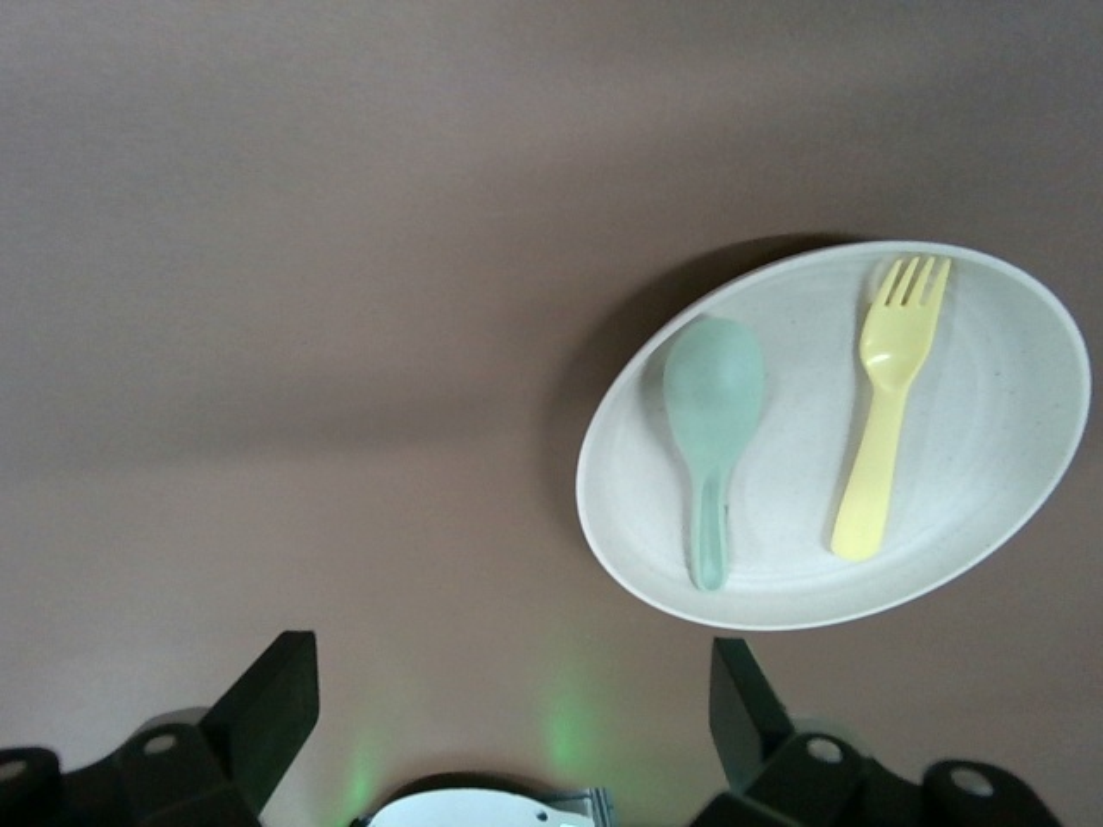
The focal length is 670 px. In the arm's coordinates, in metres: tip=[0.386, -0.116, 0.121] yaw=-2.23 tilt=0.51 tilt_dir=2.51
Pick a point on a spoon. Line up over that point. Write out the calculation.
Spoon: pixel (714, 374)
Spot straight below the gripper: (524, 395)
Error right in the image ≈ 0.072 m
Error up in the image ≈ 0.019 m
Image right, in the arm's axes = (cos(yaw), sin(yaw)) = (cos(-2.23), sin(-2.23)) = (-0.612, -0.790)
Image up, in the arm's axes = (-sin(yaw), cos(yaw)) = (0.790, -0.612)
Move = error right × image right + error up × image up = 0.072 × (-0.612, -0.790) + 0.019 × (0.790, -0.612) = (-0.029, -0.069) m
New position = tip + move = (0.386, -0.116) + (-0.029, -0.069) = (0.357, -0.185) m
Distance to move = √((-0.029)² + (-0.069)²) = 0.075 m
Lined up already (within 0.02 m)? 0.075 ≥ 0.02, so no
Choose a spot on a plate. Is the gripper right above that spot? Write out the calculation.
Plate: pixel (1002, 391)
Spot straight below the gripper: (524, 395)
Error right in the image ≈ 0.194 m
Error up in the image ≈ -0.001 m
Image right, in the arm's axes = (cos(yaw), sin(yaw)) = (cos(-2.23), sin(-2.23)) = (-0.612, -0.790)
Image up, in the arm's axes = (-sin(yaw), cos(yaw)) = (0.790, -0.612)
Move = error right × image right + error up × image up = 0.194 × (-0.612, -0.790) + (-0.001) × (0.790, -0.612) = (-0.120, -0.153) m
New position = tip + move = (0.386, -0.116) + (-0.120, -0.153) = (0.266, -0.269) m
Distance to move = √((-0.120)² + (-0.153)²) = 0.194 m
Lined up (within 0.02 m)? 0.194 ≥ 0.02, so no
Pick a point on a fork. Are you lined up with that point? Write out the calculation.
Fork: pixel (898, 335)
Spot straight below the gripper: (524, 395)
Error right in the image ≈ 0.142 m
Error up in the image ≈ 0.028 m
Image right, in the arm's axes = (cos(yaw), sin(yaw)) = (cos(-2.23), sin(-2.23)) = (-0.612, -0.790)
Image up, in the arm's axes = (-sin(yaw), cos(yaw)) = (0.790, -0.612)
Move = error right × image right + error up × image up = 0.142 × (-0.612, -0.790) + 0.028 × (0.790, -0.612) = (-0.065, -0.129) m
New position = tip + move = (0.386, -0.116) + (-0.065, -0.129) = (0.321, -0.245) m
Distance to move = √((-0.065)² + (-0.129)²) = 0.144 m
Lined up (within 0.02 m)? 0.144 ≥ 0.02, so no
